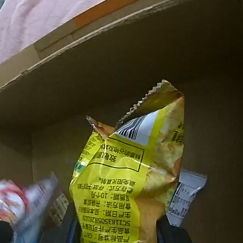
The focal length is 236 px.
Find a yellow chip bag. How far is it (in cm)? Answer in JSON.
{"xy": [127, 193], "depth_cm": 9.5}
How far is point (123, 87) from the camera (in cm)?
20.2
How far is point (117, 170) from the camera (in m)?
0.099
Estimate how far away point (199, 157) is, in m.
0.186
